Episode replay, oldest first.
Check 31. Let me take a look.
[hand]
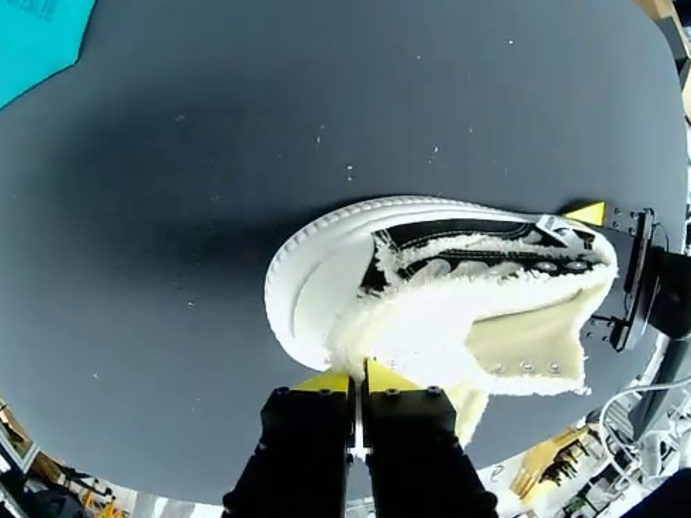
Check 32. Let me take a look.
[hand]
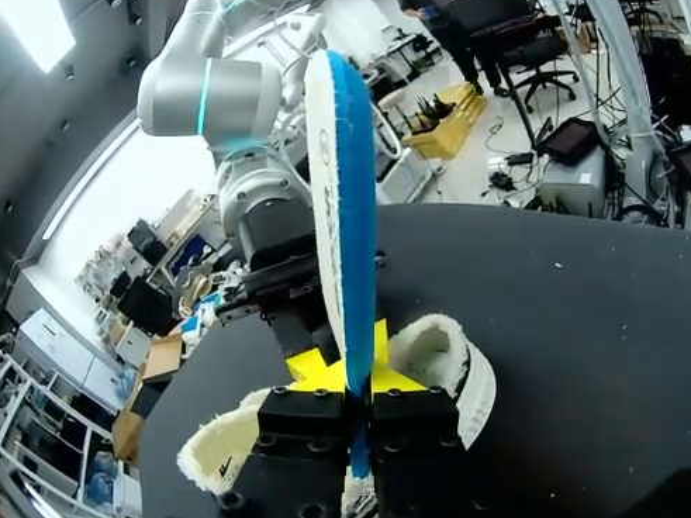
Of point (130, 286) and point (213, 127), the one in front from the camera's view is point (213, 127).
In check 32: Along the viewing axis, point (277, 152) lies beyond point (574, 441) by 8.6 in.
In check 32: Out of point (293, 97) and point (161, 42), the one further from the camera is point (161, 42).
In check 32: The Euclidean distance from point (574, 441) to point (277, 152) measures 14.7 in.
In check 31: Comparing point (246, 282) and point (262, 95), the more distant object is point (246, 282).
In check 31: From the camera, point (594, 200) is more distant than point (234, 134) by 1.9 in.
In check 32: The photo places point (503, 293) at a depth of 8.1 in.
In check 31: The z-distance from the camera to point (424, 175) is 7.0 in.
